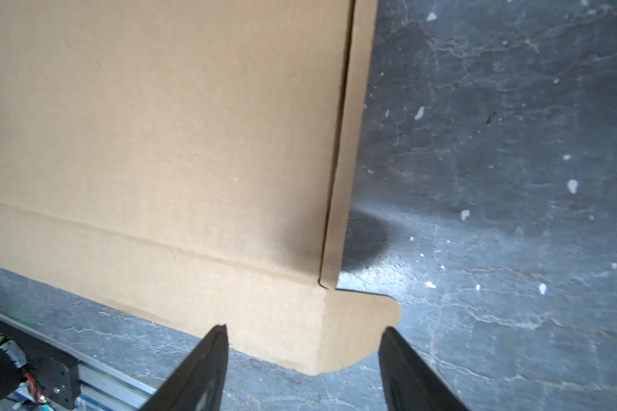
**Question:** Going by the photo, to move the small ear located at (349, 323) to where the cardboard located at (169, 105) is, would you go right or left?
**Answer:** left

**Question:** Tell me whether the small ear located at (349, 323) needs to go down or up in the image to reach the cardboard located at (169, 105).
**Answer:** up

